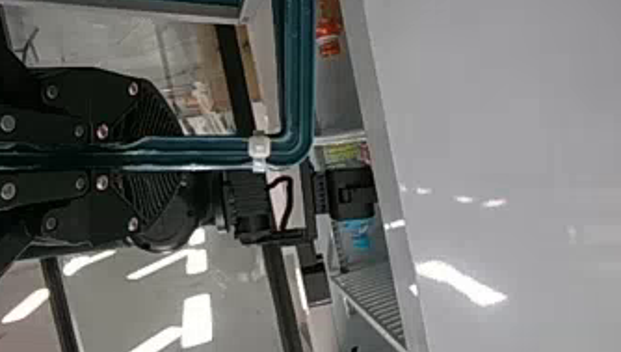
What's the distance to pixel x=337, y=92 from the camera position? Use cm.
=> 76.3 cm
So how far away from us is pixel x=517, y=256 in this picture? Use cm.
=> 35.1 cm
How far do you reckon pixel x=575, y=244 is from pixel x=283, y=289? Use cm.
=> 56.7 cm
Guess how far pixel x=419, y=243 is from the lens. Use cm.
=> 33.3 cm
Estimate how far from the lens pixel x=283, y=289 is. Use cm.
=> 81.9 cm
